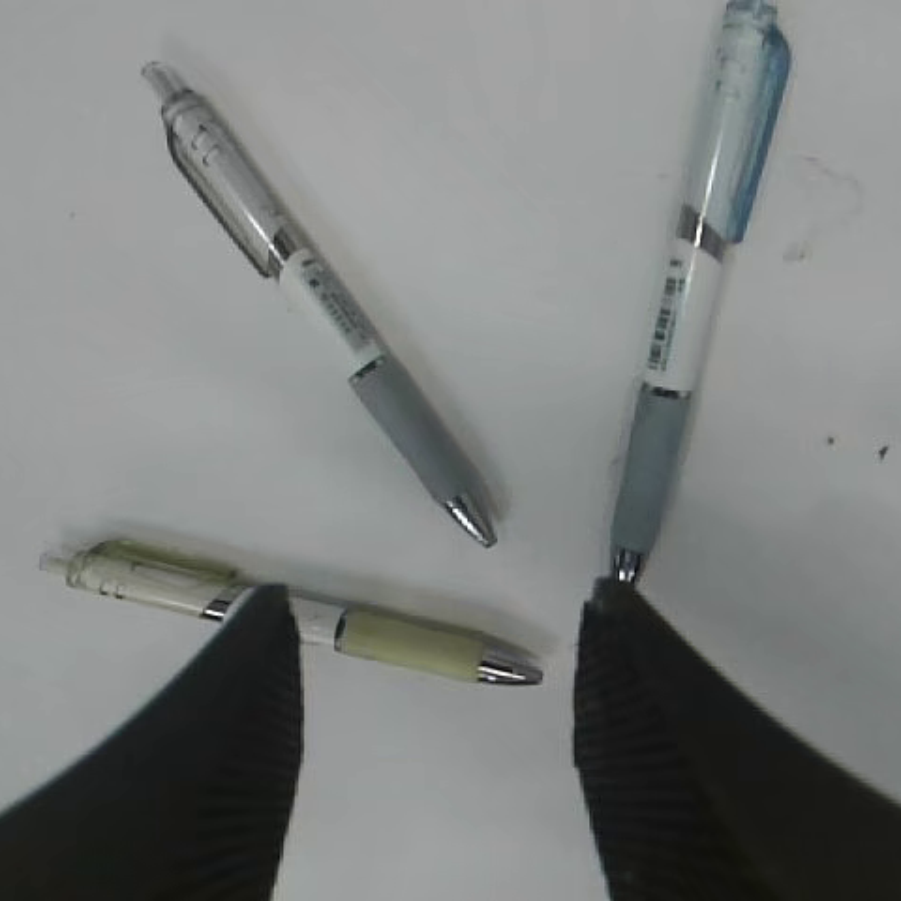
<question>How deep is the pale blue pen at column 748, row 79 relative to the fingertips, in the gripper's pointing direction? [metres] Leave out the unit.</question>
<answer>0.106</answer>
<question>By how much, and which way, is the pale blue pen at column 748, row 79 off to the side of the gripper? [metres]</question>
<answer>0.069 to the right</answer>
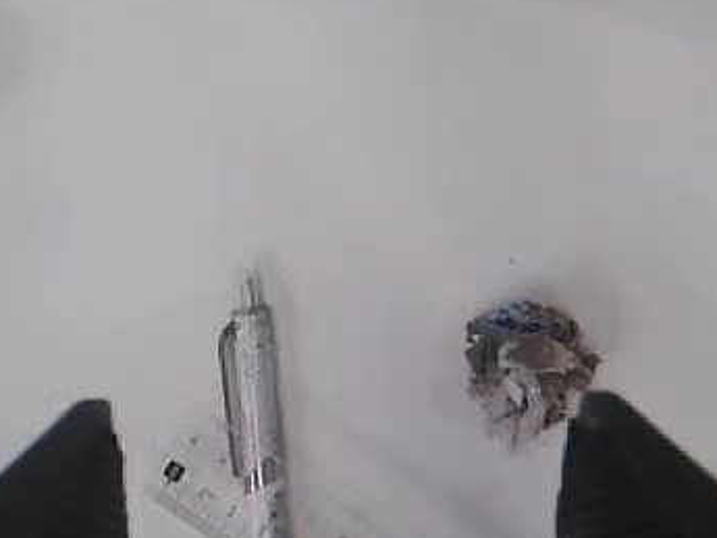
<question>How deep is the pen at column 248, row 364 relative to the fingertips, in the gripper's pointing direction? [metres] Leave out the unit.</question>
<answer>0.150</answer>
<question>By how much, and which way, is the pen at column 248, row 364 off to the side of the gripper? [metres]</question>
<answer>0.023 to the left</answer>
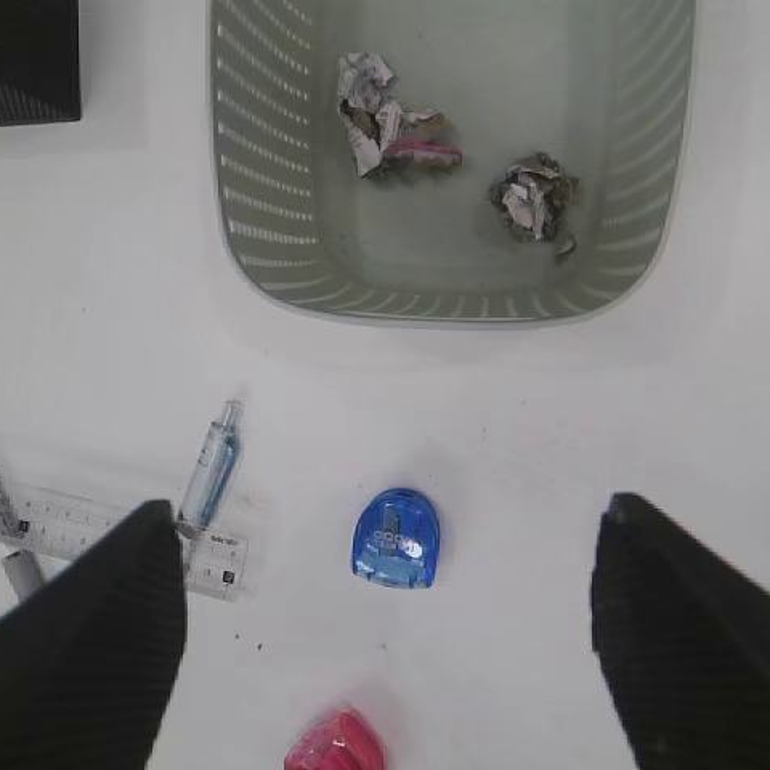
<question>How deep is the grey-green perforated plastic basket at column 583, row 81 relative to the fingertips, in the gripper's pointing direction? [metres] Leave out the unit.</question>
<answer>0.248</answer>
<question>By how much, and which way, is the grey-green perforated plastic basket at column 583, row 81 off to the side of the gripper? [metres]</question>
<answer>0.089 to the right</answer>
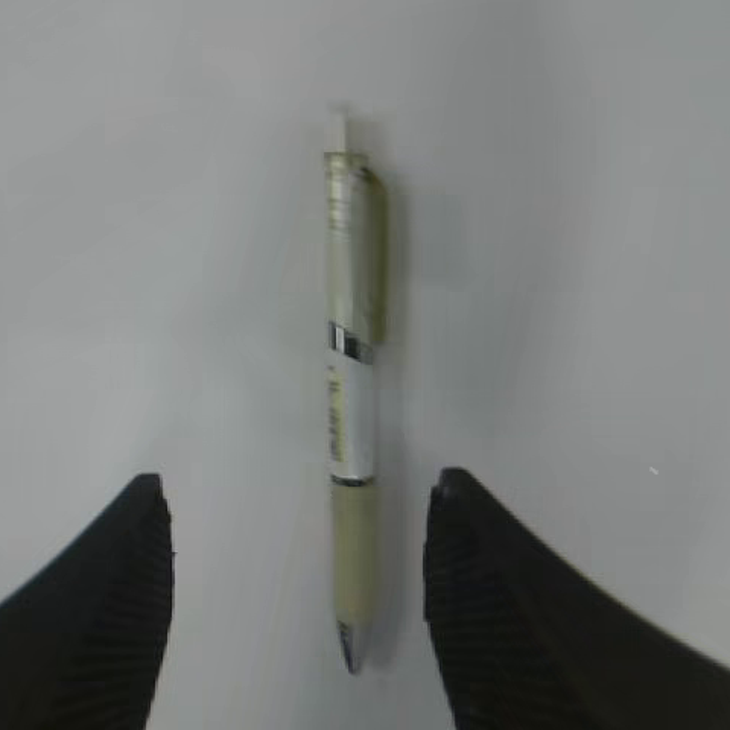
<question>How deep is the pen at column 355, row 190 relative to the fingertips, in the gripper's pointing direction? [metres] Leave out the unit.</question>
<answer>0.090</answer>
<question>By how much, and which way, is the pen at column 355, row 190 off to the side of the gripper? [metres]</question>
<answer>0.017 to the right</answer>
